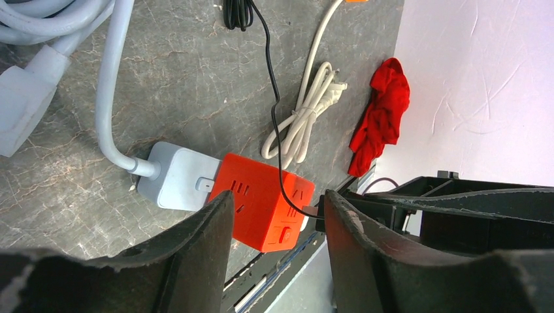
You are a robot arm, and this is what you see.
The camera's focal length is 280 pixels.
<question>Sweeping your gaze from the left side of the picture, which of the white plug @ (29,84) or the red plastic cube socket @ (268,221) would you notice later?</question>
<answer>the red plastic cube socket</answer>
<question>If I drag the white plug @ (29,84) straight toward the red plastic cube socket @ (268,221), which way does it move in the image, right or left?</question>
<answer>right</answer>
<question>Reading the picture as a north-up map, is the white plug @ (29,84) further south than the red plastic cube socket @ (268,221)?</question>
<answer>no</answer>
